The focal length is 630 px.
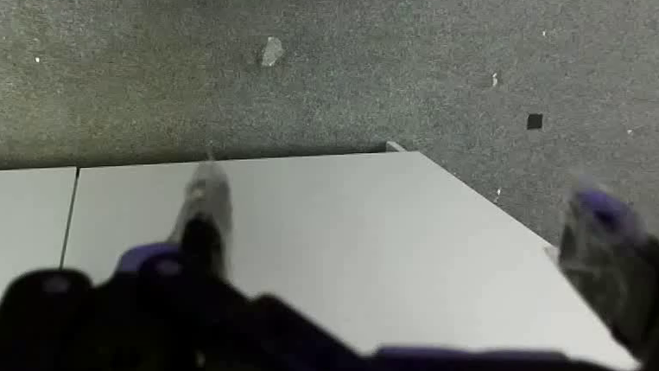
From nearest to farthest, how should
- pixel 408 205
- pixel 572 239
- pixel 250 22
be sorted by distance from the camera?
pixel 572 239 < pixel 408 205 < pixel 250 22

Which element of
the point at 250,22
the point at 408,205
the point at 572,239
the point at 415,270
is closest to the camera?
the point at 572,239

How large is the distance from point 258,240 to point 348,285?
0.141 meters

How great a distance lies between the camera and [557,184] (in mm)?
1383

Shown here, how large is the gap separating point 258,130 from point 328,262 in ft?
1.605

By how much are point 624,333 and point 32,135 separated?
1.068m

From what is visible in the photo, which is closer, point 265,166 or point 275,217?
point 275,217

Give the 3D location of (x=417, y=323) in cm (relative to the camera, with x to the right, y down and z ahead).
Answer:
(8.1, 12.9, 61.6)

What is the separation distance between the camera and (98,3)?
999 mm

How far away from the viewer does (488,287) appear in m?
0.695

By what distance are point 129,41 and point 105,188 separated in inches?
11.83

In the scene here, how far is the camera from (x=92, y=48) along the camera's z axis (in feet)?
3.348

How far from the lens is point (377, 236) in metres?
0.794

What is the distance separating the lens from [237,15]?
3.519 ft

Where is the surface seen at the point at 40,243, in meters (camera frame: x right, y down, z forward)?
(-0.335, 0.067, 0.708)

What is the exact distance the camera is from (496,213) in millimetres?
899

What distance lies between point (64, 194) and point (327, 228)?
36.6cm

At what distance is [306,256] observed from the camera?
2.392 feet

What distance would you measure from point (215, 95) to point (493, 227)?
1.750 feet

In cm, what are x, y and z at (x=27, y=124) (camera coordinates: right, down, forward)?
(-51.4, -10.4, 102.9)

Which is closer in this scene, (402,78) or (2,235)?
(2,235)

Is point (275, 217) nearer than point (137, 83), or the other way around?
point (275, 217)

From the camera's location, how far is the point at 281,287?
26.07 inches
